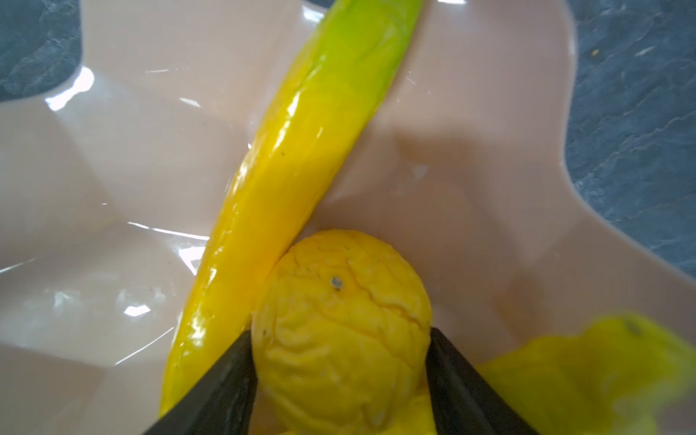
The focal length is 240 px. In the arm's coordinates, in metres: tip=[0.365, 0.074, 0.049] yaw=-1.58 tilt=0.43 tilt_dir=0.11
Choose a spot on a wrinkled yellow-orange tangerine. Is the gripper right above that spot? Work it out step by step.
Wrinkled yellow-orange tangerine: pixel (338, 331)
Going straight down, the gripper lands at: (344, 350)
Gap right in the picture ≈ -0.001 m
Gap up in the picture ≈ 0.017 m
Picture right, in the arm's axes = (cos(yaw), sin(yaw)) = (cos(-1.58), sin(-1.58)) = (-0.009, -1.000)
Picture up, in the arm's axes = (-sin(yaw), cos(yaw)) = (1.000, -0.009)
Move = gap right × picture right + gap up × picture up = -0.001 × (-0.009, -1.000) + 0.017 × (1.000, -0.009) = (0.017, 0.001) m
New position = tip + move = (0.365, 0.074) + (0.017, 0.001) = (0.382, 0.075) m
Distance to move = √(0.017² + 0.001²) = 0.017 m
Lined up (within 0.02 m)? 0.017 < 0.02, so yes
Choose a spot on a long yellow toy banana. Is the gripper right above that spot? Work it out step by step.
Long yellow toy banana: pixel (286, 180)
Going straight down, the gripper lands at: (344, 350)
Gap right in the picture ≈ -0.020 m
Gap up in the picture ≈ 0.060 m
Picture right, in the arm's axes = (cos(yaw), sin(yaw)) = (cos(-1.58), sin(-1.58)) = (-0.009, -1.000)
Picture up, in the arm's axes = (-sin(yaw), cos(yaw)) = (1.000, -0.009)
Move = gap right × picture right + gap up × picture up = -0.020 × (-0.009, -1.000) + 0.060 × (1.000, -0.009) = (0.060, 0.019) m
New position = tip + move = (0.365, 0.074) + (0.060, 0.019) = (0.425, 0.093) m
Distance to move = √(0.060² + 0.019²) = 0.063 m
Lined up (within 0.02 m)? 0.063 ≥ 0.02, so no
